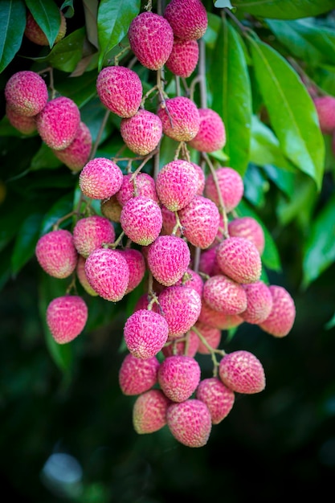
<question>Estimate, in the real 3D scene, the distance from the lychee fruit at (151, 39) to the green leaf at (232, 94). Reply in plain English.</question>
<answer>distance from the lychee fruit at (151, 39) to the green leaf at (232, 94) is roughly 0.151 m</answer>
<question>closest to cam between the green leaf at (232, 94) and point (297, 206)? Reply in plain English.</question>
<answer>Between the green leaf at (232, 94) and point (297, 206), the one more in the foreground is the green leaf at (232, 94).</answer>
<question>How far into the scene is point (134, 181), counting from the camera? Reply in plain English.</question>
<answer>Point (134, 181) sits 0.564 m from the camera.</answer>
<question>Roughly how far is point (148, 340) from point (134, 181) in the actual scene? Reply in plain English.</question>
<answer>Between point (148, 340) and point (134, 181), the distance is 0.097 m.</answer>
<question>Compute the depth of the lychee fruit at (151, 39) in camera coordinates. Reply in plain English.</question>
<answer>The distance between the lens and the lychee fruit at (151, 39) is 0.559 m.</answer>
